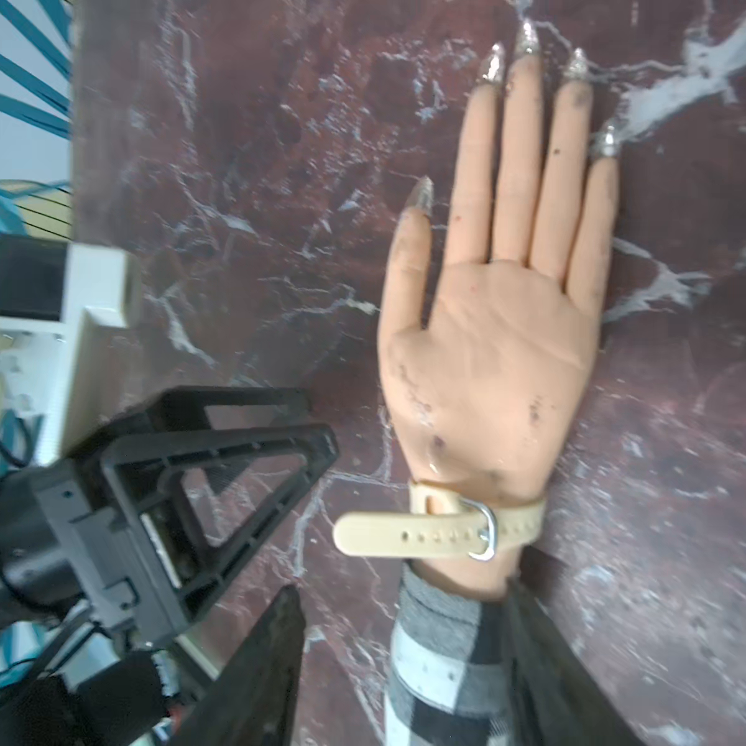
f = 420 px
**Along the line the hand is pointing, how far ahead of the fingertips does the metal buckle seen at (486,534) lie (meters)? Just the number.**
0.049

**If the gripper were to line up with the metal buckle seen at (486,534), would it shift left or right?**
right

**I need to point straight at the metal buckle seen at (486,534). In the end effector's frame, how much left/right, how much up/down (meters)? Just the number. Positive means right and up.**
(0.030, -0.031)

